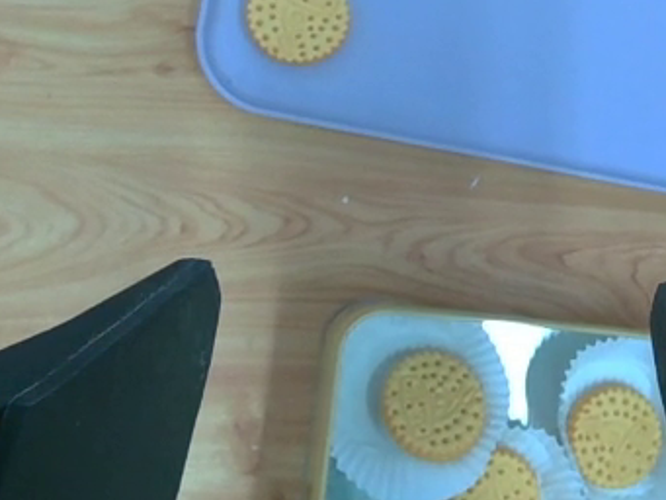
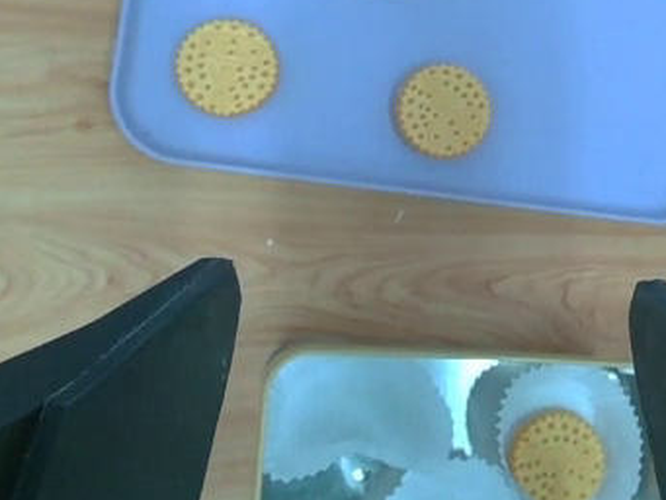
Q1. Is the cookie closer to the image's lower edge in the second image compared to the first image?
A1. No

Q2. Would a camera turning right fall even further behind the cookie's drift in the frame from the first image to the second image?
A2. Yes

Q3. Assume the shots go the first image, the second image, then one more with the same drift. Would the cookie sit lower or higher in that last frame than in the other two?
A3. Higher

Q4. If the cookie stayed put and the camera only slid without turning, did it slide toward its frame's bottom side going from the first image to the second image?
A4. Yes

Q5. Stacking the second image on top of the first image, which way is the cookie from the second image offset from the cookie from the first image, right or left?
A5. Left

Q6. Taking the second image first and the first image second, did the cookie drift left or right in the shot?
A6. Right

